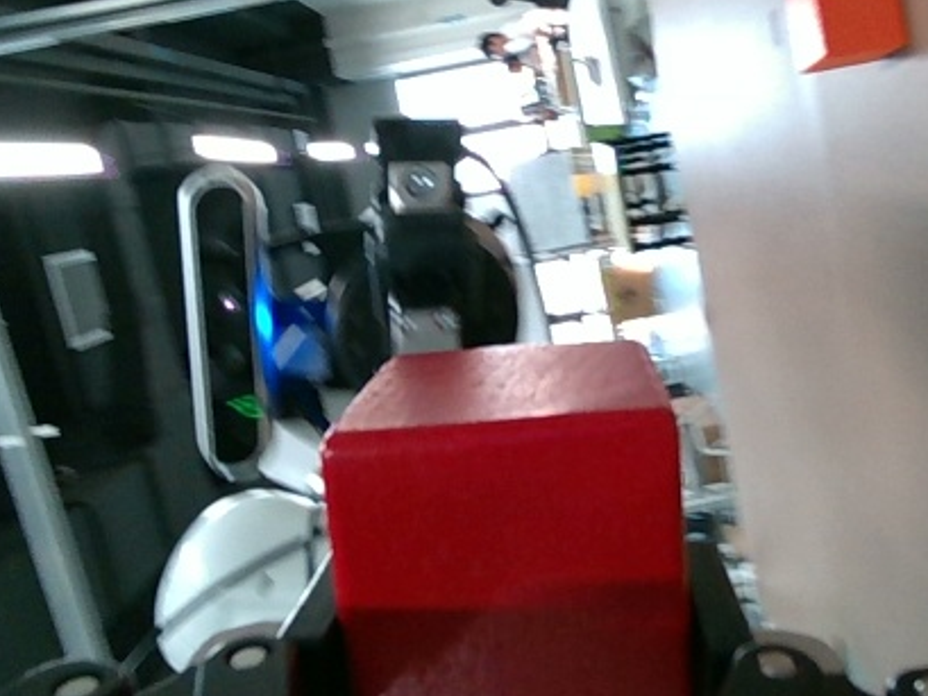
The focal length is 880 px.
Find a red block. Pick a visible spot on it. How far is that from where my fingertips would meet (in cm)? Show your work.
Where the fingertips would meet: at (537, 583), depth ≈ 16.4 cm
Red block: at (507, 533), depth ≈ 12.2 cm
Forward = object depth - fingertip depth = 12.2 - 16.4 = -4.2 cm
Right of the fingertips ≈ -0.1 cm
Down from the fingertips ≈ -2.2 cm
Distance = √(forward² + right² + down²) = √((-4.2)² + (-0.1)² + (-2.2)²) = 4.7 cm
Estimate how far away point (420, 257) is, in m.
0.300
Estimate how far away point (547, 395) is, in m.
0.131
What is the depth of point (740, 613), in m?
0.130
